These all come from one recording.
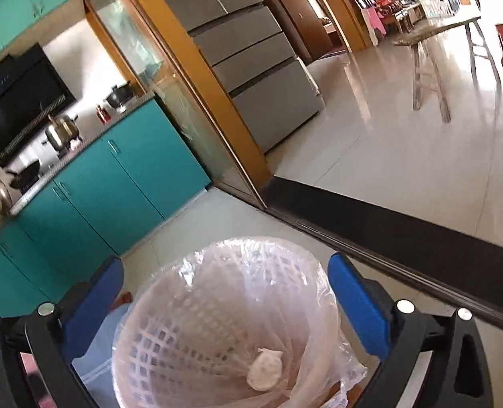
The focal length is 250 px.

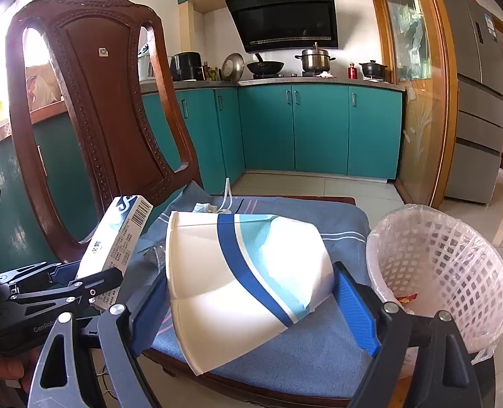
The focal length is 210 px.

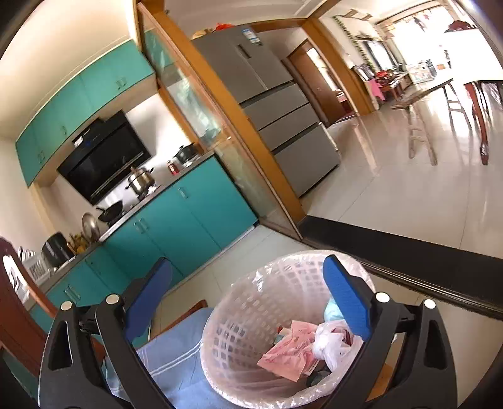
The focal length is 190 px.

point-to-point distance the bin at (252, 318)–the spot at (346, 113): 4.7 m.
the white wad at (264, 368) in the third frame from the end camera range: 0.3 m.
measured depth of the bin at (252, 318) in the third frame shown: 0.4 m.
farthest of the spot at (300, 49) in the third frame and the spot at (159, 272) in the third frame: The spot at (300, 49) in the third frame.
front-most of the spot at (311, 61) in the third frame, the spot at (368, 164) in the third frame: The spot at (368, 164) in the third frame.
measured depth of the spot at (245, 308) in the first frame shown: 0.4 m.
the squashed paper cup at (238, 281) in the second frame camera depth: 0.1 m.
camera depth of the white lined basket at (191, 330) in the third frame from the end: 0.4 m.
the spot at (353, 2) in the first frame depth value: 2.6 m.
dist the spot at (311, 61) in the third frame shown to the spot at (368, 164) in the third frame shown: 3.5 m.
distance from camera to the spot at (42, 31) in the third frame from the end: 1.0 m.
